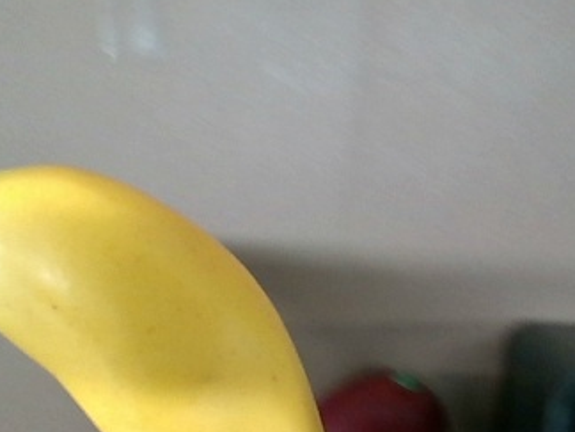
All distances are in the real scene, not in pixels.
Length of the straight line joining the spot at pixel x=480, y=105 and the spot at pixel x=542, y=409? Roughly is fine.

It's about 13 cm.

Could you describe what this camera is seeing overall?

A large yellow banana fills the lower left, close to the camera, in front of a plain pale grey background. Behind it at the bottom is part of a dark red rounded object with a bit of green on top, and a blurry dark shape sits in the lower right corner.

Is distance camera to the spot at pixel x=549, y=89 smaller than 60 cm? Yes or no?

Yes

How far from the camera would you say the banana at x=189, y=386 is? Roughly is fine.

Depth: 11 cm.

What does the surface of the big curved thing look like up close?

It's smooth and slightly shiny, with a few tiny dark specks.

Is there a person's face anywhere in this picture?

No, there's no face in view.

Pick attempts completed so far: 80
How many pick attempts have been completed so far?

80 pick attempts have been completed so far.

